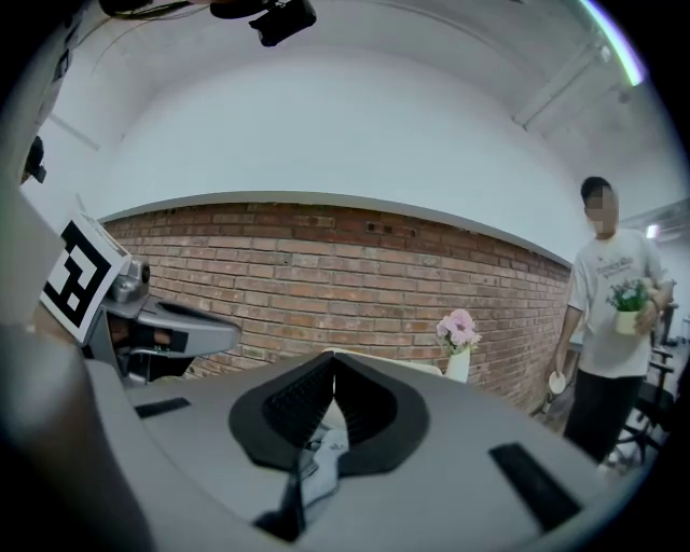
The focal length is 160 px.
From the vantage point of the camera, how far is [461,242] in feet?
2.238

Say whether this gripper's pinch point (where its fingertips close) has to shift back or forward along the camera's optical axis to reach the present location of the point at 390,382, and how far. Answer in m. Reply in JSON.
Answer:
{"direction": "back", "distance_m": 0.040}

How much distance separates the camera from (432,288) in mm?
659

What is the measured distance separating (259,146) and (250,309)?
683 mm

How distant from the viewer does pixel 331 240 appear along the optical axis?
65.6cm

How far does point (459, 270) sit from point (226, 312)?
107.7 centimetres

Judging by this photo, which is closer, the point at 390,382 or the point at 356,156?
the point at 390,382

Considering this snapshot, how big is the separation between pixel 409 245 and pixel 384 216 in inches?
6.57

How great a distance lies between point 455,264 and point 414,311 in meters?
0.307

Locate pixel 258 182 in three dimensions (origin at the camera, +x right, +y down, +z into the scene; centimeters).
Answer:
(-29.7, -34.2, 51.7)

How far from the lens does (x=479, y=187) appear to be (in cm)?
56.4

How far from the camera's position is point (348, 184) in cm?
53.3

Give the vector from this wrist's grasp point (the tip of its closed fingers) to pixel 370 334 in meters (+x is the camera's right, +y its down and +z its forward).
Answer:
(0.135, 0.189, 0.526)

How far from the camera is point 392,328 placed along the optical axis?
63.8 cm

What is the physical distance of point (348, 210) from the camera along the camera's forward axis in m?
0.668

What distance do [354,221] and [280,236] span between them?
0.314 meters

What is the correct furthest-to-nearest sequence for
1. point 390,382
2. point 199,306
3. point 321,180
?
point 199,306, point 321,180, point 390,382

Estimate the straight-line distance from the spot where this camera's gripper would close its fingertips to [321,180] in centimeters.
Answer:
57.9

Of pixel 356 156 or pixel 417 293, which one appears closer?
pixel 356 156

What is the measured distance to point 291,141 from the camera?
0.533m

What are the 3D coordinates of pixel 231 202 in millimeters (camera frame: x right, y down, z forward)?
(-464, -317, 595)

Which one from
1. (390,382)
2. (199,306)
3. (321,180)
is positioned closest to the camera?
(390,382)

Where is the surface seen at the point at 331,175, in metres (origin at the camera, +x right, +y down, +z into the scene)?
(-0.026, -0.362, 0.533)

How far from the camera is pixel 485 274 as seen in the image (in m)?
0.677

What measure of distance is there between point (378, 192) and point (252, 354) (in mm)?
814

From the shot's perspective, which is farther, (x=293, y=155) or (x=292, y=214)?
(x=292, y=214)

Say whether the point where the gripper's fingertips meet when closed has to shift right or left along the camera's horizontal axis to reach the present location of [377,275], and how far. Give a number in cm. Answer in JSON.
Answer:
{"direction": "right", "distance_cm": 16.6}
